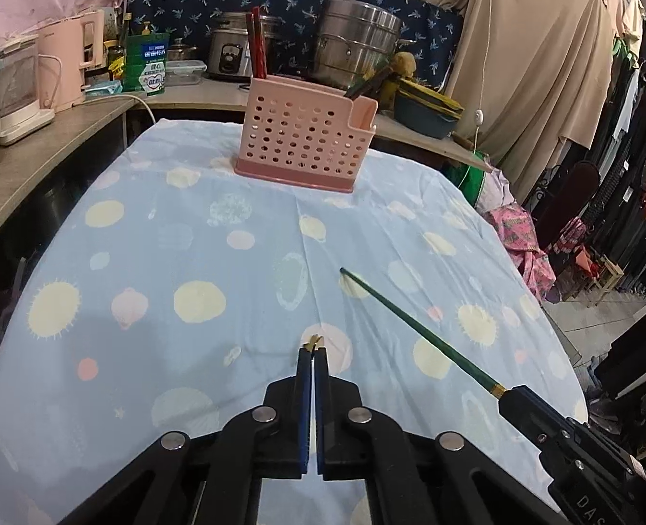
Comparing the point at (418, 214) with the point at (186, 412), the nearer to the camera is the point at (186, 412).
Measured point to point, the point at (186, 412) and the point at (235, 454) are 5.7 inches apart.
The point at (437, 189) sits 22.8 inches from the camera.
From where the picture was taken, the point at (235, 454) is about 2.3 inches away.
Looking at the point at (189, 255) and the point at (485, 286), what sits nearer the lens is the point at (189, 255).
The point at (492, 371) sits 10.4 inches from the camera.
